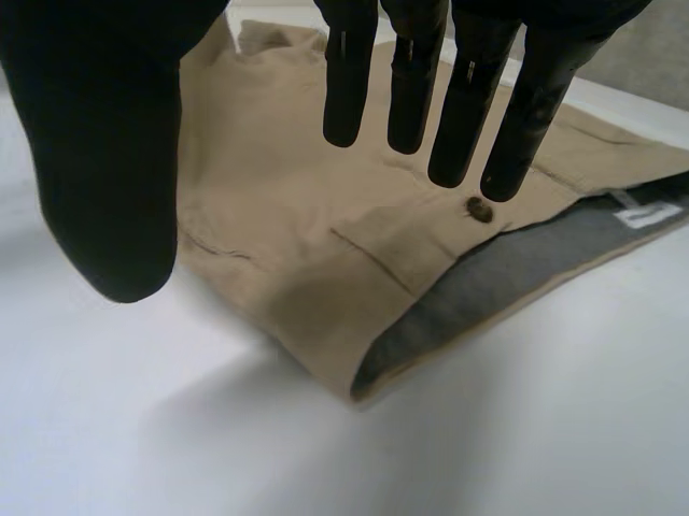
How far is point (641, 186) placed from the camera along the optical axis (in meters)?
0.436

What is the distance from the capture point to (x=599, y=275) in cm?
33.6

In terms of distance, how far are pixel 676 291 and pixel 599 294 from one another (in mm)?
62

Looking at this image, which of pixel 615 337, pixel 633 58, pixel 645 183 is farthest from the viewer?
pixel 633 58

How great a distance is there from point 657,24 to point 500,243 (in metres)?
0.510

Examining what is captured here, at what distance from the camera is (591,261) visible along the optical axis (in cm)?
35.0

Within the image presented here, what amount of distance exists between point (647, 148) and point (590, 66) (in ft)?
0.853

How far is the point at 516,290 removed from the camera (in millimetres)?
321

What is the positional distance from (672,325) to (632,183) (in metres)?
0.187

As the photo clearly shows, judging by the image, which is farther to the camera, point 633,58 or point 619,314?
point 633,58

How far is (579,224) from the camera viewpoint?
38.8 cm

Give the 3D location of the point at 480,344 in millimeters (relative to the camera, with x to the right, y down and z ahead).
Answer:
(95, 61, 287)

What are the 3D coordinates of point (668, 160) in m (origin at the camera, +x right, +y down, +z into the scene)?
(0.364, -0.104, 0.466)

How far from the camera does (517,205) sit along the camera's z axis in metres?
0.395

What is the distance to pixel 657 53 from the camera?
61.2 cm

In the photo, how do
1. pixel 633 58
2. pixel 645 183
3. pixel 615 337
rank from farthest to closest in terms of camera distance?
pixel 633 58, pixel 645 183, pixel 615 337

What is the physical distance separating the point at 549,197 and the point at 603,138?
171 millimetres

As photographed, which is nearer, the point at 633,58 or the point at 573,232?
the point at 573,232

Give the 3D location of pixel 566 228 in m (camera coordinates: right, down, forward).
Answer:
(0.205, -0.024, 0.382)

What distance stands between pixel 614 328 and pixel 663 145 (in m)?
0.331

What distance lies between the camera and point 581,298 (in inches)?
12.57

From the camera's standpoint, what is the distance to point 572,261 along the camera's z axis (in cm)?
34.9
